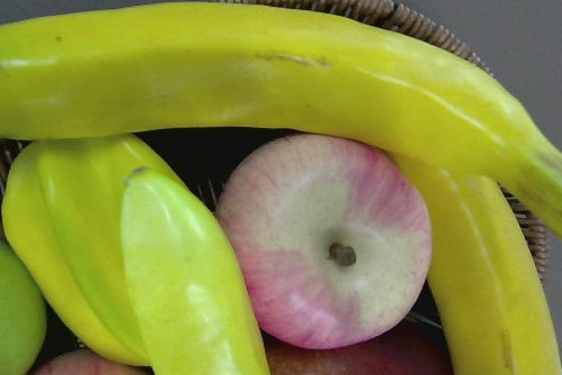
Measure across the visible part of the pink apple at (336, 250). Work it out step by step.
Real span ≈ 7.7 cm
Edge pixels: (292, 136), (371, 338)
Span in pixels = √((371 − 292)² + (338 − 136)²) = 217 px
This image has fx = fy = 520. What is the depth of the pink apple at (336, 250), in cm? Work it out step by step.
Depth = focal length × real span / span in pixels = 520 × 7.7 / 217 = 18.5 cm
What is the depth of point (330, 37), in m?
0.17
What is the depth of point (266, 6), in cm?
17.9
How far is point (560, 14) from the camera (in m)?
0.27
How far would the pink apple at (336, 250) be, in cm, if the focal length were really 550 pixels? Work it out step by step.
Depth = focal length × real span / span in pixels = 550 × 7.7 / 217 = 19.5 cm
